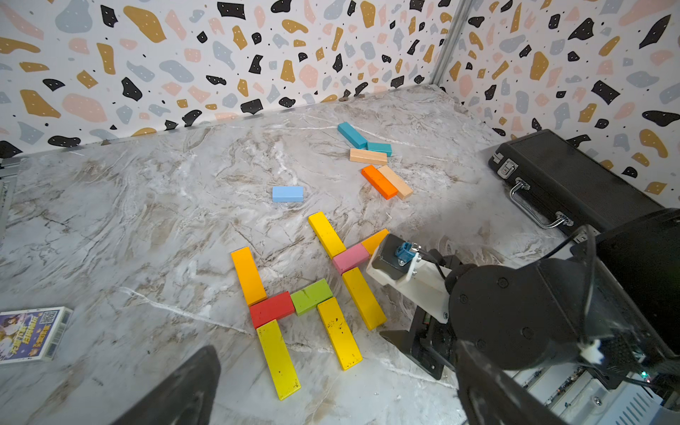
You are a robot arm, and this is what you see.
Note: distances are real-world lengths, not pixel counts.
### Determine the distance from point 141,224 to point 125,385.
Around 233 mm

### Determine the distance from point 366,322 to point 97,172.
Around 568 mm

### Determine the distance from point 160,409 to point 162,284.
Around 369 mm

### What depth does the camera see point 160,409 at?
Around 66 mm

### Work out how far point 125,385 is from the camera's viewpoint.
Around 292 mm

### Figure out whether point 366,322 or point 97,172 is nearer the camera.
Point 366,322

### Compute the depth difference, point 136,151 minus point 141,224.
Around 90 mm

